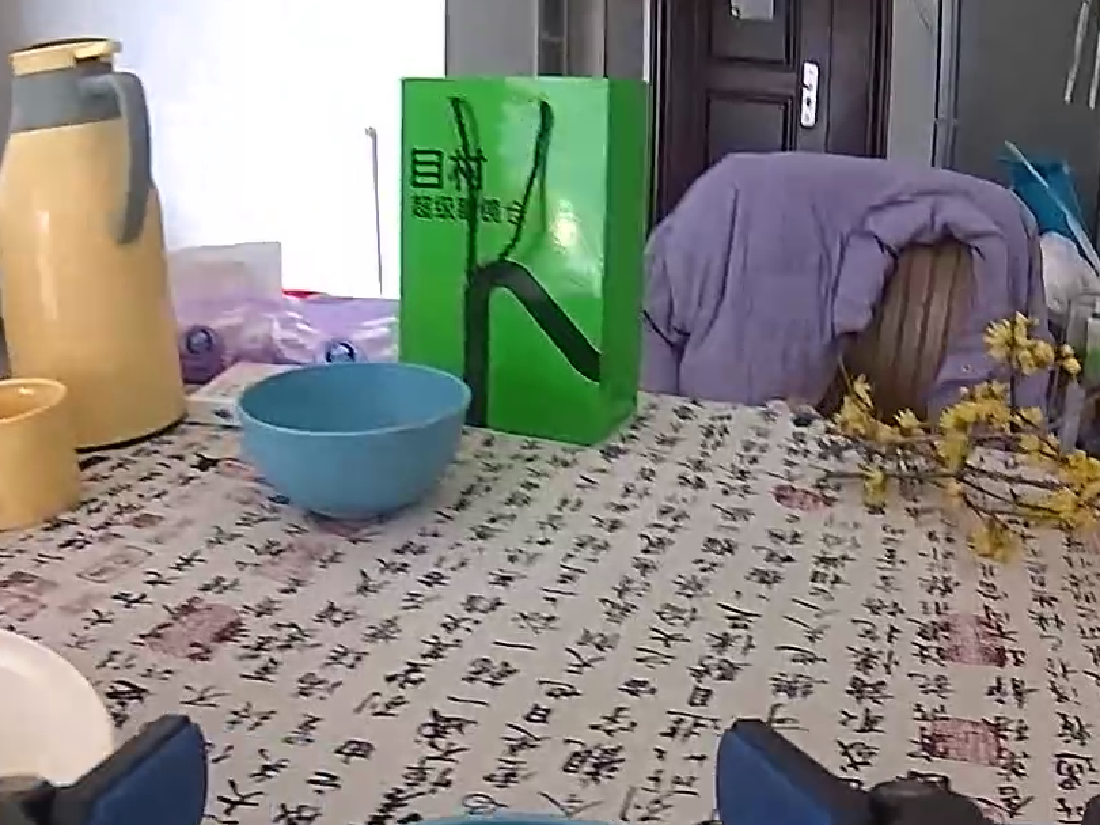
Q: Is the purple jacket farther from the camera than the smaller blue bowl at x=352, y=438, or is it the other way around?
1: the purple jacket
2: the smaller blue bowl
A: 1
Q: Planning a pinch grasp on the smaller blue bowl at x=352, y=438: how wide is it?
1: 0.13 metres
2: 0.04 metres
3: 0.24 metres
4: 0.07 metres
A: 1
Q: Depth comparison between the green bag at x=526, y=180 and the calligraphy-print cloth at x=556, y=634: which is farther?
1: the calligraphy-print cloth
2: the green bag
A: 2
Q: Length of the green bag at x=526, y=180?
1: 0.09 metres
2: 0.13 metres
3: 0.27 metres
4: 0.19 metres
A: 3
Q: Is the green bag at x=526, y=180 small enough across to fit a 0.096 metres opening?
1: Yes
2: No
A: 2
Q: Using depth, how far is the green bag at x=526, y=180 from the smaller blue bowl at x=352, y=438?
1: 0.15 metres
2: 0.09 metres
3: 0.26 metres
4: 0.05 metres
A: 3
